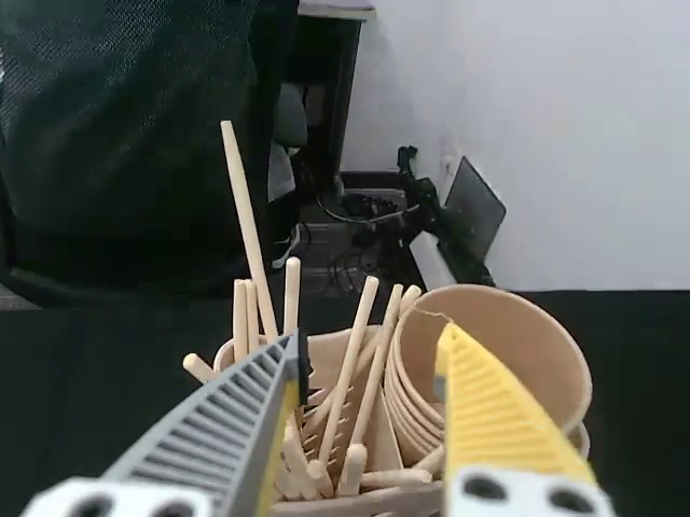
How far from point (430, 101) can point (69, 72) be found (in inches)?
39.42

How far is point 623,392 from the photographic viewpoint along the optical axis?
0.41 meters

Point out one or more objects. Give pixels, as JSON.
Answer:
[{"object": "wooden chopsticks", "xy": [246, 225]}]

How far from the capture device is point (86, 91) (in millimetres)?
564

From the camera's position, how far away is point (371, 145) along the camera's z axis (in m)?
1.60

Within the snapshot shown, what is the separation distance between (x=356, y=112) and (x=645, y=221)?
0.95m

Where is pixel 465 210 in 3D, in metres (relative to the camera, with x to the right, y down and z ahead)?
(0.342, -0.108, 1.266)

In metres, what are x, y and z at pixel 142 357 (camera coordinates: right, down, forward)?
(-0.146, 0.081, 0.379)

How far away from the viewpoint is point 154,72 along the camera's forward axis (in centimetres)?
57.0

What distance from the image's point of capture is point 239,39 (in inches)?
22.91

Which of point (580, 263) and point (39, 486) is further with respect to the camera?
point (580, 263)

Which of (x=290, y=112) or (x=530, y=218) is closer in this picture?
(x=290, y=112)

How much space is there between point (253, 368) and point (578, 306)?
1.458 feet

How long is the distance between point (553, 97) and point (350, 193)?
0.85m

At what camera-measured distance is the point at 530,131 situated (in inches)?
38.87

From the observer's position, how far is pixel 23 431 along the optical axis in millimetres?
328

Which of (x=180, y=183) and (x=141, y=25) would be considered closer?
(x=141, y=25)

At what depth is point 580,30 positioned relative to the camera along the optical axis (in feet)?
2.73
